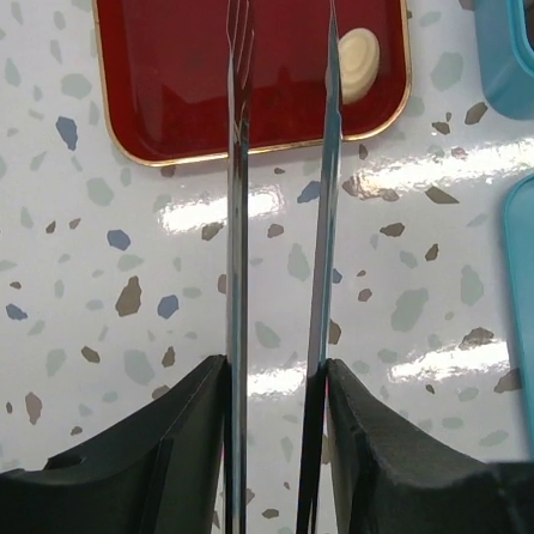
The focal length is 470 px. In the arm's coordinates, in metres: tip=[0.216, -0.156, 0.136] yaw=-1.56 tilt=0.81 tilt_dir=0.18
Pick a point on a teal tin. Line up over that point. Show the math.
Teal tin: pixel (523, 86)
Spot straight below the gripper: (319, 324)
Error right in the image ~ 0.096 m
Error up in the image ~ 0.115 m
Image right, in the arm's axes = (cos(yaw), sin(yaw)) = (cos(-1.56), sin(-1.56)) = (0.011, -1.000)
Image up, in the arm's axes = (-sin(yaw), cos(yaw)) = (1.000, 0.011)
Move = error right * image right + error up * image up = 0.096 * (0.011, -1.000) + 0.115 * (1.000, 0.011) = (0.116, -0.095) m
Goal = tip + move = (0.216, -0.156) + (0.116, -0.095) = (0.332, -0.251) m
Distance to move = sqrt(0.116**2 + (-0.095)**2) = 0.150 m
Lined up already (within 0.02 m)? 0.150 >= 0.02, so no
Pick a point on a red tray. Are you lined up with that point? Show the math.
Red tray: pixel (164, 48)
Spot straight below the gripper: (319, 324)
Error right in the image ~ -0.092 m
Error up in the image ~ 0.160 m
Image right, in the arm's axes = (cos(yaw), sin(yaw)) = (cos(-1.56), sin(-1.56)) = (0.011, -1.000)
Image up, in the arm's axes = (-sin(yaw), cos(yaw)) = (1.000, 0.011)
Move = error right * image right + error up * image up = -0.092 * (0.011, -1.000) + 0.160 * (1.000, 0.011) = (0.159, 0.094) m
Goal = tip + move = (0.216, -0.156) + (0.159, 0.094) = (0.375, -0.062) m
Distance to move = sqrt(0.159**2 + 0.094**2) = 0.185 m
Lined up (within 0.02 m)? 0.185 >= 0.02, so no
